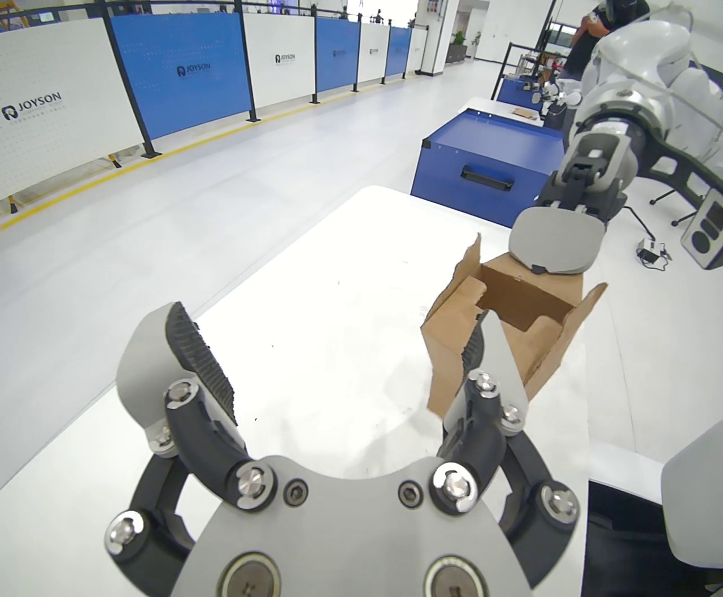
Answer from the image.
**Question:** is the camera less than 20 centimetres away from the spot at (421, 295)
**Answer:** no

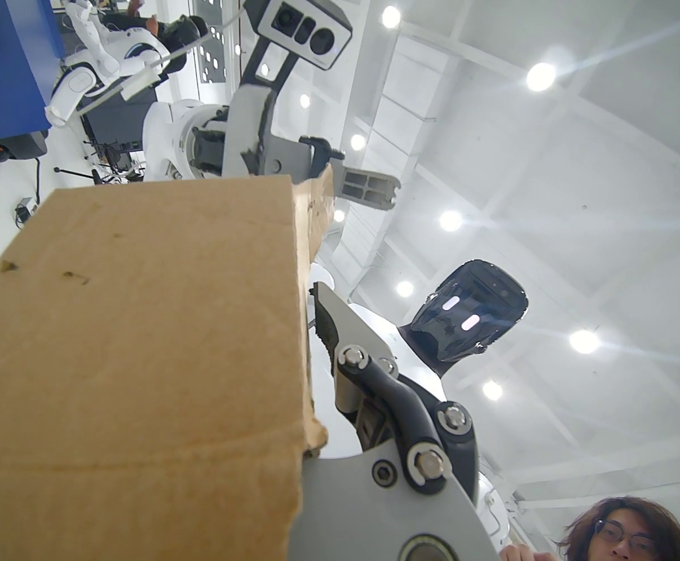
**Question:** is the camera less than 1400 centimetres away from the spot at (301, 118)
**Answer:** yes

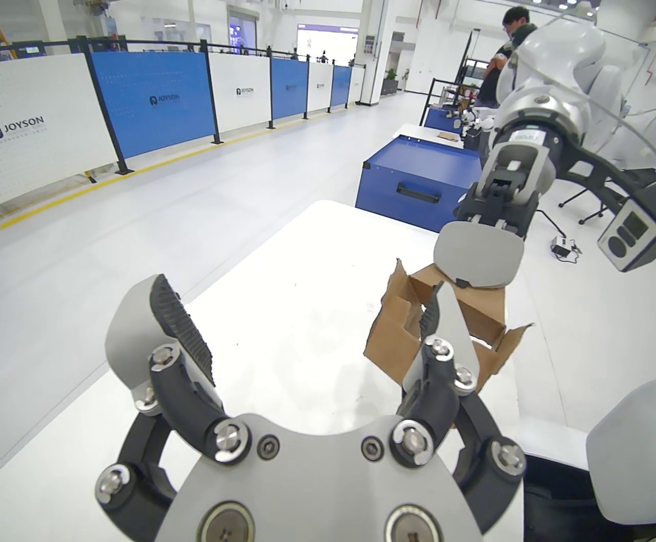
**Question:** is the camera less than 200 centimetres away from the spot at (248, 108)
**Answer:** no

